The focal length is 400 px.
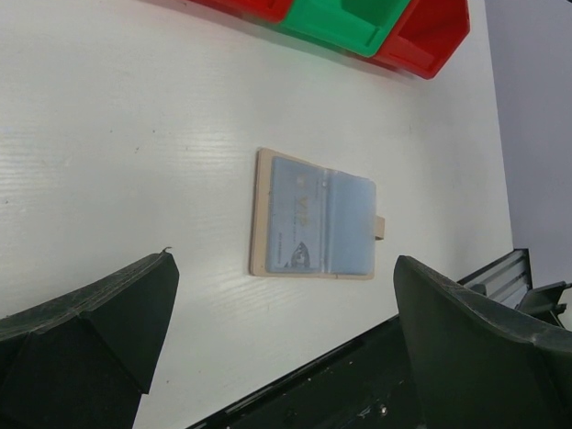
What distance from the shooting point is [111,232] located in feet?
0.819

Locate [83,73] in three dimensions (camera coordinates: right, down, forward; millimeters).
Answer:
(-123, -85, 244)

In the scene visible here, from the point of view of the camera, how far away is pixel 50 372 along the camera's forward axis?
7.6cm

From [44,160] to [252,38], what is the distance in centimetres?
19.1

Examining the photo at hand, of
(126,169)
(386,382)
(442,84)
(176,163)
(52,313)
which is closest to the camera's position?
(52,313)

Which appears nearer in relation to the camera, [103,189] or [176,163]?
[103,189]

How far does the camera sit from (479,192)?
617mm

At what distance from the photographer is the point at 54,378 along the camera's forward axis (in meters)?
0.077

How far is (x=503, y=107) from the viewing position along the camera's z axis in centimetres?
71.6

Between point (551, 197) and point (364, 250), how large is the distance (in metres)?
0.484

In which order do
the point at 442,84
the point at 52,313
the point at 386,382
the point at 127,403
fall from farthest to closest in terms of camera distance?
the point at 442,84 > the point at 386,382 > the point at 127,403 > the point at 52,313

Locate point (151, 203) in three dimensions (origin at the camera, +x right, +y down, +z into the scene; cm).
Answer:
(-9.0, -0.7, 26.7)

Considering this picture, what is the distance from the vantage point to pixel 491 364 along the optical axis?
71 mm

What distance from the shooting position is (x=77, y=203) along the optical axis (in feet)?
0.780

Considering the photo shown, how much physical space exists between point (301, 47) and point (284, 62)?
0.100 feet

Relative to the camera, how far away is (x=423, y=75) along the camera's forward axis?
1.532ft

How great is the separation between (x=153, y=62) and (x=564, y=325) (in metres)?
0.448

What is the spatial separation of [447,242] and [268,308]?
0.317 m

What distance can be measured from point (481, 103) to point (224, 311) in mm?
558

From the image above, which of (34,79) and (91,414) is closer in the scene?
(91,414)

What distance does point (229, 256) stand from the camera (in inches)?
12.05

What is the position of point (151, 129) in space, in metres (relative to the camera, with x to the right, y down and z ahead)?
(-0.090, -0.057, 0.271)

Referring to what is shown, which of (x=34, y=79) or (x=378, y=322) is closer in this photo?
(x=34, y=79)
